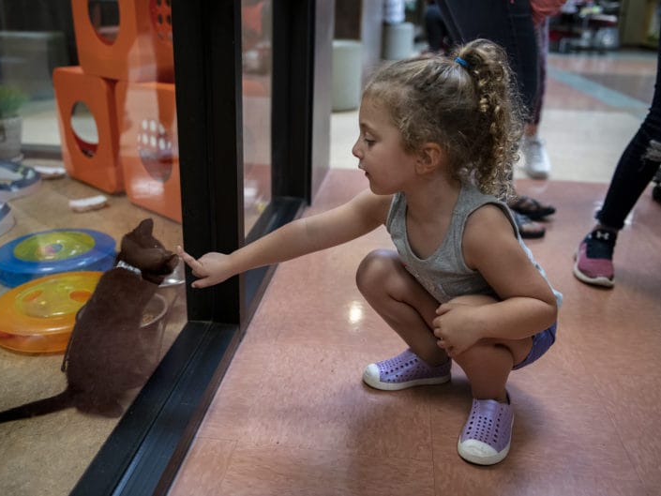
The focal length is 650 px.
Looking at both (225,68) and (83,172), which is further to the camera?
(83,172)

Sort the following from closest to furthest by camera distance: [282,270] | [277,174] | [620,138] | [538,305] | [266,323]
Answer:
1. [538,305]
2. [266,323]
3. [282,270]
4. [277,174]
5. [620,138]

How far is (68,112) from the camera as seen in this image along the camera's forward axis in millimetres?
1711

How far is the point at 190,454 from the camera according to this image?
0.98m

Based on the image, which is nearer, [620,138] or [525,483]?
[525,483]

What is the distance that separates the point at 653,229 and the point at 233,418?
1.54 meters

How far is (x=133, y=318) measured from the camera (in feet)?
3.77

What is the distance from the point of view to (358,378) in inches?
46.9

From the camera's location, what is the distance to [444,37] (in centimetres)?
374

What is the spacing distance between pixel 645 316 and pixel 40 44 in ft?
4.85

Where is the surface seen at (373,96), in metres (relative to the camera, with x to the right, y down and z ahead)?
(0.06, -0.21, 0.88)

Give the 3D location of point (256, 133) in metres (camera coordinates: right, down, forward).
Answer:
(-0.20, -0.31, 1.74)

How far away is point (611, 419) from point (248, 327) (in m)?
0.70

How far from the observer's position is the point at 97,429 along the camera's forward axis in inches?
37.1

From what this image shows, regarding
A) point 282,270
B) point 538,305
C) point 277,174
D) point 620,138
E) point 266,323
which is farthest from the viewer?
point 620,138

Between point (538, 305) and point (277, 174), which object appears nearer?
point (538, 305)

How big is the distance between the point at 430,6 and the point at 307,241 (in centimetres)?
370

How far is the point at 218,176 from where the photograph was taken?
3.77 feet

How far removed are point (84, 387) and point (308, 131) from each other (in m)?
1.26

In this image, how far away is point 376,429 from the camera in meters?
1.05

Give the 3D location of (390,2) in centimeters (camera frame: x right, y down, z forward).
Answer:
(53, -218, 575)

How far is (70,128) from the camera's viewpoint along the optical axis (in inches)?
68.4

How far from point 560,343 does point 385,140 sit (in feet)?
2.27
